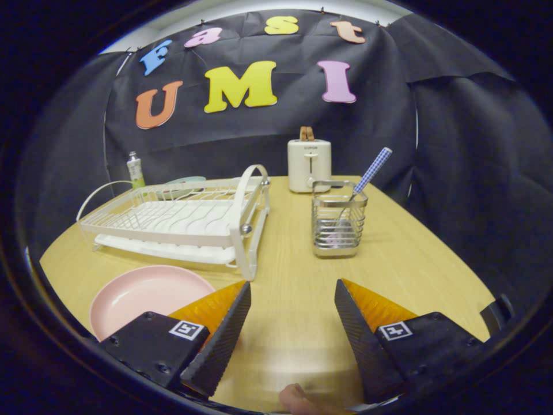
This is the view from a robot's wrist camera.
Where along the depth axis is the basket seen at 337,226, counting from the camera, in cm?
24.8 cm
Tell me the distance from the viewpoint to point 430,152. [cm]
59.6 cm
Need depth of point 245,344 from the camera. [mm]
127 mm
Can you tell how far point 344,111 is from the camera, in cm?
69.2 cm
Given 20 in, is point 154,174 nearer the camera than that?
no
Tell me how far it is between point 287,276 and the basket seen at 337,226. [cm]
10.6 cm
